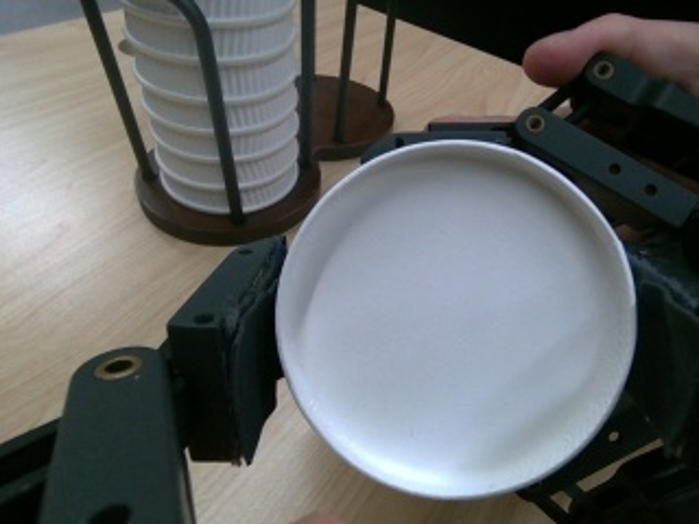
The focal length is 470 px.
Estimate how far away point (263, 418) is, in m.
0.088
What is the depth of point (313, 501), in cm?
17.4
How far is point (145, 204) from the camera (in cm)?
25.7
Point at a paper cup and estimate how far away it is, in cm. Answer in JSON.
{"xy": [455, 295], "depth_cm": 8.7}
